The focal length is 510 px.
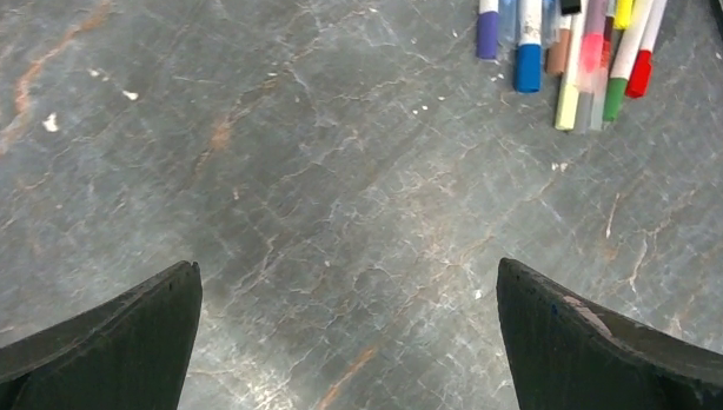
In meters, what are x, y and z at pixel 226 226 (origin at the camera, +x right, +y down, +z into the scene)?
(-0.084, 0.013, 0.313)

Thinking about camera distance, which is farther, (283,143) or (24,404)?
(283,143)

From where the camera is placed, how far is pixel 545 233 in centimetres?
36.1

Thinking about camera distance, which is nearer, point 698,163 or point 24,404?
point 24,404

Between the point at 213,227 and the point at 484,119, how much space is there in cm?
19.4

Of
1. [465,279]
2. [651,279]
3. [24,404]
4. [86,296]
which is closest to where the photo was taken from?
[24,404]

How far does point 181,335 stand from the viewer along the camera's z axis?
0.130 m

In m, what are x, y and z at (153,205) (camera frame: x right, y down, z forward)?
(-0.125, 0.000, 0.304)

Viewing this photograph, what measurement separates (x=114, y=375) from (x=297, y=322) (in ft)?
0.766

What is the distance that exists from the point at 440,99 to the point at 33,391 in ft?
1.011

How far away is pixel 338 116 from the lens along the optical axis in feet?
1.080

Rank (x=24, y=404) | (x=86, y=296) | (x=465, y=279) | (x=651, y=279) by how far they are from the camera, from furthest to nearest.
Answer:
(x=651, y=279) → (x=465, y=279) → (x=86, y=296) → (x=24, y=404)

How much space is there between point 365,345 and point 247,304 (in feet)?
0.266

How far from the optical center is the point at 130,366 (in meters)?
0.100

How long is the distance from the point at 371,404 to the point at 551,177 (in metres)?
0.200

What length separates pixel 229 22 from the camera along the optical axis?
31.4 centimetres

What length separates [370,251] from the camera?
0.333 m

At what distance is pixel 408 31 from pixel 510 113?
0.091 m

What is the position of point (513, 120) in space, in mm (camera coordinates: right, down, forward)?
(106, -59, 357)

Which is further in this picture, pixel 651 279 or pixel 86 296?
pixel 651 279

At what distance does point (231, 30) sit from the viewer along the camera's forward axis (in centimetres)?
31.5

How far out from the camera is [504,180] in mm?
355

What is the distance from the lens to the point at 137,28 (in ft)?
0.992
